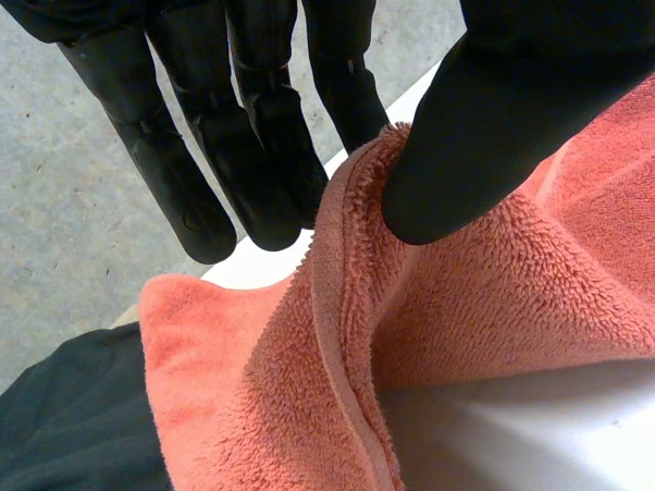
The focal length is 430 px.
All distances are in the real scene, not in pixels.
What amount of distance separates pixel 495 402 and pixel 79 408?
298mm

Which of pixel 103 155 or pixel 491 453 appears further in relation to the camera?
pixel 103 155

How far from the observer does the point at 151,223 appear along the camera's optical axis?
2.100ft

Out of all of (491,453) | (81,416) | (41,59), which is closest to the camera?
(491,453)

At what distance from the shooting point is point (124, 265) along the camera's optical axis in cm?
62.7

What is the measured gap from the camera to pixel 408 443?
206 millimetres

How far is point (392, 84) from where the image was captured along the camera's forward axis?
82.3 centimetres

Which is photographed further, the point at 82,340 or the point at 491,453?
the point at 82,340

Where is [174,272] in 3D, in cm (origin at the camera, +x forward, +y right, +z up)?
(65.9, -23.7, -4.2)

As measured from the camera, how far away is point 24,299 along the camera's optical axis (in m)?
0.571

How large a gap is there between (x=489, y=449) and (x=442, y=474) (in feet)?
0.077

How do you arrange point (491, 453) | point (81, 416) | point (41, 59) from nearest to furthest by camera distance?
1. point (491, 453)
2. point (81, 416)
3. point (41, 59)

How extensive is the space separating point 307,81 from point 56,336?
0.559 m

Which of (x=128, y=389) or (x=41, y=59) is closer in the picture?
(x=128, y=389)

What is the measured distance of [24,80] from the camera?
0.551 metres

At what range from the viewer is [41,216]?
572mm

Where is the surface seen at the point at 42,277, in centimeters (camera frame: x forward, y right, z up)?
(57.9, -39.2, -4.4)

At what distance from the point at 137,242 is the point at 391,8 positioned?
621 millimetres

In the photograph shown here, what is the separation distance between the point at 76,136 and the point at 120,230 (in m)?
0.139

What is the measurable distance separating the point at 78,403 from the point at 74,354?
0.266ft

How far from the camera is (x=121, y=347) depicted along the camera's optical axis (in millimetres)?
384

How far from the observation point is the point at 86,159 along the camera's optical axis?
592 millimetres

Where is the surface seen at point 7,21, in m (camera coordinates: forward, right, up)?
(0.538, -0.405, 0.283)
